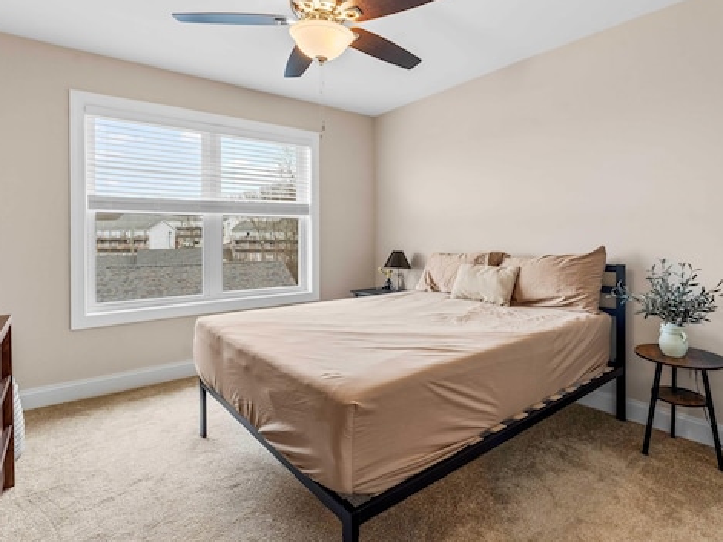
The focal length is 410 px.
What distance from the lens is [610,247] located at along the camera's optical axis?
2.73 m

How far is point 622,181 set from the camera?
2.65m

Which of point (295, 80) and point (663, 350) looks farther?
point (295, 80)

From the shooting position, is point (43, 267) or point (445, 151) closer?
point (43, 267)

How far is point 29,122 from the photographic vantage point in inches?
118

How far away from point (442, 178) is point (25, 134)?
3308 mm

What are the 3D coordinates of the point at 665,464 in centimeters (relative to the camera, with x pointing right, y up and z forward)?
(163, -103, 212)

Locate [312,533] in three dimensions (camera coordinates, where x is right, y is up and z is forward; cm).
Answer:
(-20, -108, 173)

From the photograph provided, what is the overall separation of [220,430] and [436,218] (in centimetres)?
264

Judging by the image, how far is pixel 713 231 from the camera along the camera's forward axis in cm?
227

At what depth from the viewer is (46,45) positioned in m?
3.02

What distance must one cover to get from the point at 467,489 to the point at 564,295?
1392 millimetres

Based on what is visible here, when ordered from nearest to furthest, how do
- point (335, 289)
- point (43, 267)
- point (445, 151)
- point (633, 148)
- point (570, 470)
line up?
point (570, 470) → point (633, 148) → point (43, 267) → point (445, 151) → point (335, 289)

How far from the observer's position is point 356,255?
4736 millimetres

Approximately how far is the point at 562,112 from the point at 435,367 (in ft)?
7.95

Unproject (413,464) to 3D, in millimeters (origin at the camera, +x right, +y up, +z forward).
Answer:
(186, -672, 1432)

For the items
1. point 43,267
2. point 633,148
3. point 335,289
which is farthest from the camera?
point 335,289

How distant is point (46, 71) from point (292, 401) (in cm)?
316

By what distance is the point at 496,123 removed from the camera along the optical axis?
341 centimetres

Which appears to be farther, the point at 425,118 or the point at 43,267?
the point at 425,118

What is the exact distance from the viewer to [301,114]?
4.20m

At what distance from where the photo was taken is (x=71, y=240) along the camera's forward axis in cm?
320

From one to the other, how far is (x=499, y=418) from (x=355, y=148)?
11.8 feet
